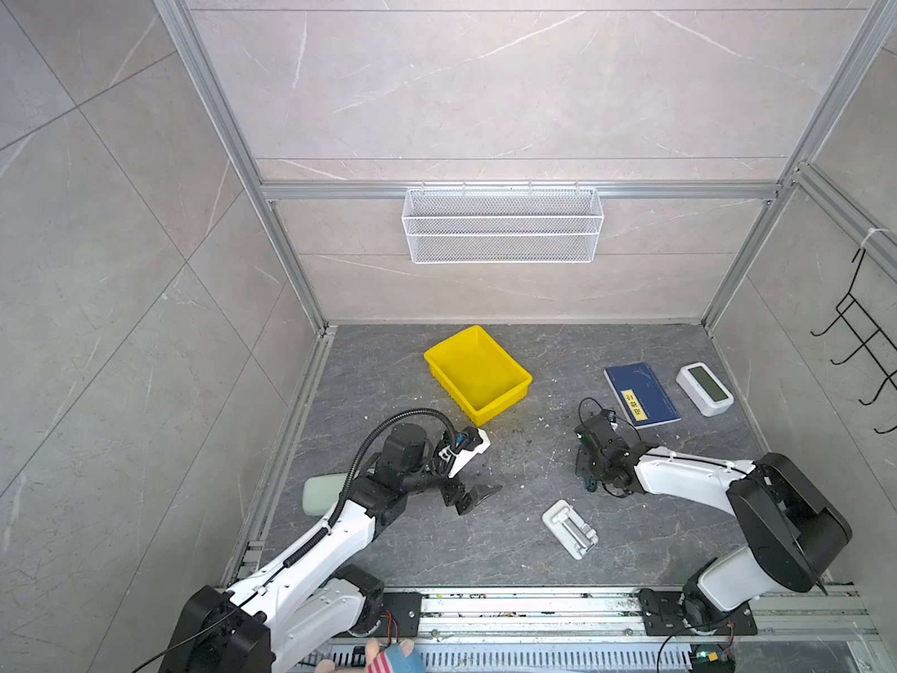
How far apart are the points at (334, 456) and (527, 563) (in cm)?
50.1
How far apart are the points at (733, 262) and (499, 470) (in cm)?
84.1
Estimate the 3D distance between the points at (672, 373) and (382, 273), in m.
0.845
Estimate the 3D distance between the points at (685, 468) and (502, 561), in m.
0.429
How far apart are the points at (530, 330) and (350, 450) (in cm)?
59.8
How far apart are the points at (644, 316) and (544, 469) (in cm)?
61.9
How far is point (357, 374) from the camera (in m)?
1.116
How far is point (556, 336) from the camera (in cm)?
120.9
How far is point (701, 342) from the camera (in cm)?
120.7
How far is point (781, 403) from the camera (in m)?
0.984
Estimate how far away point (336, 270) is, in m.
1.122
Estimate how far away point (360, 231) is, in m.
1.038
